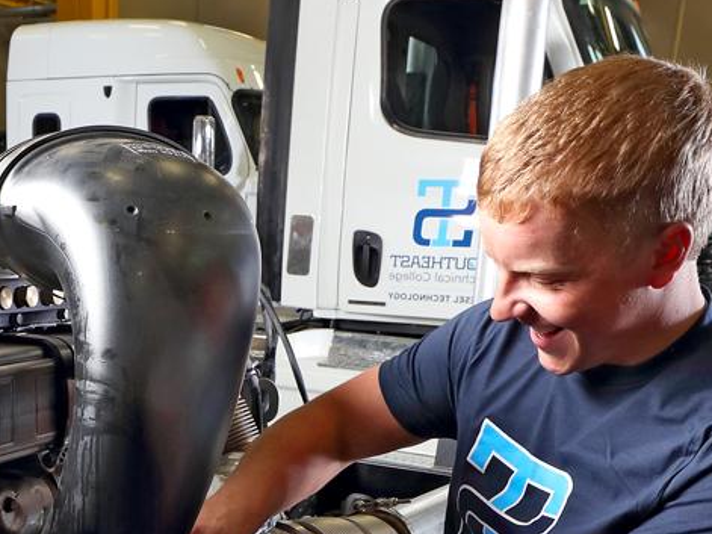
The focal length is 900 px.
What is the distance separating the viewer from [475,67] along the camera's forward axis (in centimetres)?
349

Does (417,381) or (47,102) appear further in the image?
(47,102)

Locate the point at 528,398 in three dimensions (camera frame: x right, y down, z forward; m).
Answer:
(0.21, 0.17, 1.28)

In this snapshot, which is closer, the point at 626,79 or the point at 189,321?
the point at 626,79

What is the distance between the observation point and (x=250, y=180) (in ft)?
16.6

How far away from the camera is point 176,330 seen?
48.0 inches

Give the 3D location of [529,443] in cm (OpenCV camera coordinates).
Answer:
(21, 23, 126)

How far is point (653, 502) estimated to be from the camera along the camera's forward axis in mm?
1103

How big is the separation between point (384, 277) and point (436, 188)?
0.38m

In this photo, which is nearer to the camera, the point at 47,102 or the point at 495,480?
the point at 495,480

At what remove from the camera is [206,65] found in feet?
15.6

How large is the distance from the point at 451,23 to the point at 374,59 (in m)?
0.30

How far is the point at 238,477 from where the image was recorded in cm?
141

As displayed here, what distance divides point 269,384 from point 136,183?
1241 millimetres

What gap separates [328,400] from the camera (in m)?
1.53

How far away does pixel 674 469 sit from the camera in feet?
3.58

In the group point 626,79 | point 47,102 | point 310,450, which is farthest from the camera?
point 47,102

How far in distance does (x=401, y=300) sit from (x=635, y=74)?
2.53 meters

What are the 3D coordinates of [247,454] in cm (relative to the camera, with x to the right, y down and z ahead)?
(-18, 30, 144)

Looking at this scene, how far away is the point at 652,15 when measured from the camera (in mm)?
11757

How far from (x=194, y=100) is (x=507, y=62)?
2744 mm

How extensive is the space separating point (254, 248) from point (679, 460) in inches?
24.8

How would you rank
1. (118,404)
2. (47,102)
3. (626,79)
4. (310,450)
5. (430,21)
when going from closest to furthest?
(626,79)
(118,404)
(310,450)
(430,21)
(47,102)
